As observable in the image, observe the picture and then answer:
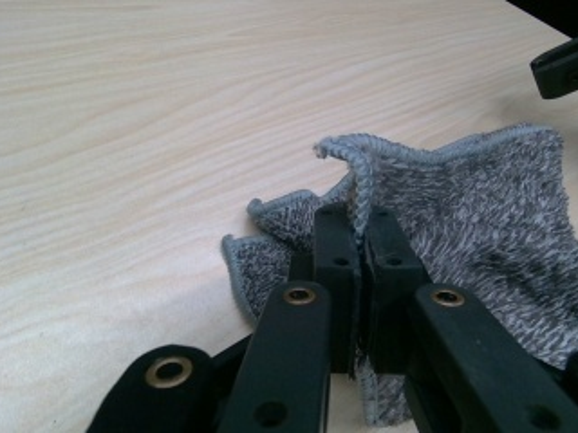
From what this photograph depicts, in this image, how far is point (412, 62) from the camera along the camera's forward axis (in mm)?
350

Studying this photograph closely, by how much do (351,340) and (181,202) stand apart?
0.137m

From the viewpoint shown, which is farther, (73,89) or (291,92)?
(291,92)

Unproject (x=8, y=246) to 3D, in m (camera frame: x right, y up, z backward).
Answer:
(-0.116, -0.012, -0.170)

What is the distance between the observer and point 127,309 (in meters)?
0.161

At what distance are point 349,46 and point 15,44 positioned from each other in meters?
0.247

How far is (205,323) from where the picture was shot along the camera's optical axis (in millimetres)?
162

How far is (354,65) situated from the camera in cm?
32.4

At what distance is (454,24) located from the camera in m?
0.435

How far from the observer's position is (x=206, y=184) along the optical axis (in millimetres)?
210

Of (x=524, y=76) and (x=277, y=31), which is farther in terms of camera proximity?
(x=524, y=76)

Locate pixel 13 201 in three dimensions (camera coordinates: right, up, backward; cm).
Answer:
(-12.4, 0.7, -18.4)

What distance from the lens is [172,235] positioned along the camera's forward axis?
187 mm

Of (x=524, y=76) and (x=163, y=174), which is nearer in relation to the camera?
(x=163, y=174)

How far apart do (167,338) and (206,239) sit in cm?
5.0

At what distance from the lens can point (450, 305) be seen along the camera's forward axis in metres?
0.069

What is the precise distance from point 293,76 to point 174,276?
18.8 cm
